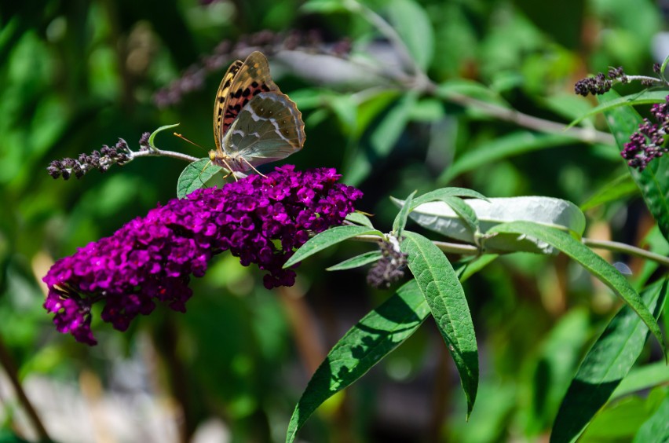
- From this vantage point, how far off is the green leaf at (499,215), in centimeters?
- 39.6 centimeters
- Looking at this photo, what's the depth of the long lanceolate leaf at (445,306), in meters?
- 0.350 meters
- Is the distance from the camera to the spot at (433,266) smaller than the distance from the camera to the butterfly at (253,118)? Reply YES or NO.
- YES
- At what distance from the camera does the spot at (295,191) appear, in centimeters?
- 38.3 centimeters
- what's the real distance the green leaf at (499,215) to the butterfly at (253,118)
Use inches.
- 4.1 inches
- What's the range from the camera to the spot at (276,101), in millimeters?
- 424 millimeters
